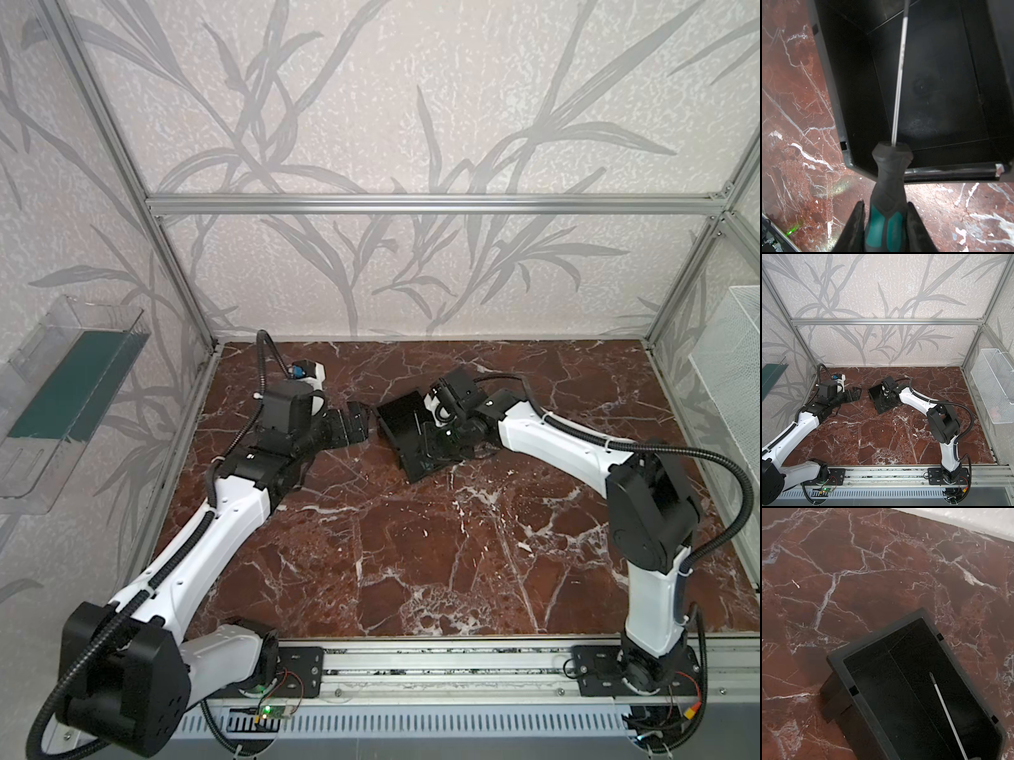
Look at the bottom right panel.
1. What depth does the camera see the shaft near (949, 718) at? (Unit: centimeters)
It's about 34.0 cm away.
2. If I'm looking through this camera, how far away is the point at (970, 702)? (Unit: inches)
The point at (970, 702) sits about 12.2 in away.
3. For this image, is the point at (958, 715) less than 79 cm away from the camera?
yes
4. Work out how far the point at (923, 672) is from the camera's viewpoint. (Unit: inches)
I'd estimate 13.6 in.
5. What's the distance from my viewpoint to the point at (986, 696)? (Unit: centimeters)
41.9 cm or so.
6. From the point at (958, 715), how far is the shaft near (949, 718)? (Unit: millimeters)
Around 16 mm, point to point.
